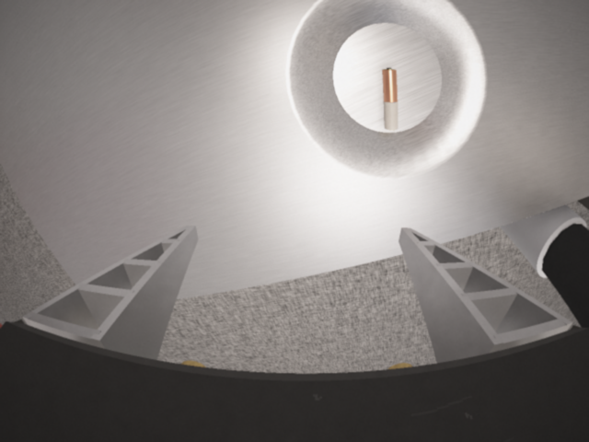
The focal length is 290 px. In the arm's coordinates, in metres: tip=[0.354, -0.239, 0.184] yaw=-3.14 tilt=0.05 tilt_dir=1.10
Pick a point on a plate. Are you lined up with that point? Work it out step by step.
Plate: pixel (352, 83)
Where the gripper would land: (302, 146)
Offset right in the picture ≈ 0.034 m
Offset up in the picture ≈ 0.051 m
Picture right, in the arm's axes = (cos(yaw), sin(yaw)) = (cos(-3.14), sin(-3.14)) = (-1.000, -0.002)
Picture up, in the arm's axes = (-sin(yaw), cos(yaw)) = (0.002, -1.000)
Move = offset right × picture right + offset up × picture up = 0.034 × (-1.000, -0.002) + 0.051 × (0.002, -1.000) = (-0.034, -0.051) m
New position = tip + move = (0.354, -0.239) + (-0.034, -0.051) = (0.320, -0.290) m
Distance to move = √((-0.034)² + (-0.051)²) = 0.061 m
Lined up (within 0.02 m)? 0.061 ≥ 0.02, so no
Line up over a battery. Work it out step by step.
Battery: pixel (390, 98)
Where the gripper would land: (302, 146)
Offset right in the picture ≈ 0.060 m
Offset up in the picture ≈ 0.043 m
Picture right, in the arm's axes = (cos(yaw), sin(yaw)) = (cos(-3.14), sin(-3.14)) = (-1.000, -0.002)
Picture up, in the arm's axes = (-sin(yaw), cos(yaw)) = (0.002, -1.000)
Move = offset right × picture right + offset up × picture up = 0.060 × (-1.000, -0.002) + 0.043 × (0.002, -1.000) = (-0.060, -0.043) m
New position = tip + move = (0.354, -0.239) + (-0.060, -0.043) = (0.294, -0.282) m
Distance to move = √((-0.060)² + (-0.043)²) = 0.074 m
Lined up already (within 0.02 m)? 0.074 ≥ 0.02, so no
